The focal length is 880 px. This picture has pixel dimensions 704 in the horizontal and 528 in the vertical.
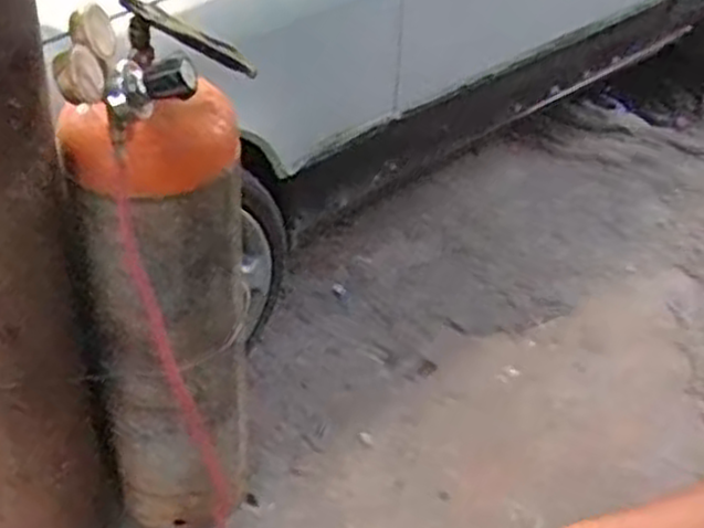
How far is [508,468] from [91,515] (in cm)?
91.7

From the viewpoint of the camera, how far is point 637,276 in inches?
97.81

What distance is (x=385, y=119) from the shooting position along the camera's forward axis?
2135 mm

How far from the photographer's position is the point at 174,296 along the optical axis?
1.299 m

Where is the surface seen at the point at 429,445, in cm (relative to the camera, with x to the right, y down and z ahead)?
(17.4, 40.9, 199.4)

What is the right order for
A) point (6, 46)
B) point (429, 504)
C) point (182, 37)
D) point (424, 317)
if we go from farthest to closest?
point (424, 317) > point (429, 504) > point (182, 37) > point (6, 46)

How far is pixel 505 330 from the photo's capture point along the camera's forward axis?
226.2 cm

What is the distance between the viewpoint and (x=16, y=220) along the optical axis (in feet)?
3.761

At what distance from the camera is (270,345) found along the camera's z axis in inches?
79.56

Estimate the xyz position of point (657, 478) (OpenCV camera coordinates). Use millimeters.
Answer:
(657, 463, 1920)

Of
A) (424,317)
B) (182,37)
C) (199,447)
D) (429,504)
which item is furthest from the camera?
(424,317)

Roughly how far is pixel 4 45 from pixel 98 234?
0.294 metres

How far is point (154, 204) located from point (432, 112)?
1131mm

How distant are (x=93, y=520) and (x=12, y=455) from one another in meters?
0.334

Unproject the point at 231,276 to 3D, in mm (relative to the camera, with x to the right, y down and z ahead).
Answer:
(-189, 20, 1384)

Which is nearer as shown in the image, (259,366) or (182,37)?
(182,37)

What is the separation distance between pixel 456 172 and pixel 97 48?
1606 mm

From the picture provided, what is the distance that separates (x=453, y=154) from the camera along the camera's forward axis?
245.6cm

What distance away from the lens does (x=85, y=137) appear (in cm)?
119.2

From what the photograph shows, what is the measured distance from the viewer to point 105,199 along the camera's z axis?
3.830 feet

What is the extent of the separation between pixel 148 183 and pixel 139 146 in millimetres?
57

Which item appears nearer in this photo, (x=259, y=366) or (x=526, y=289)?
(x=259, y=366)

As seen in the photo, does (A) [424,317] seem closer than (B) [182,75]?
No
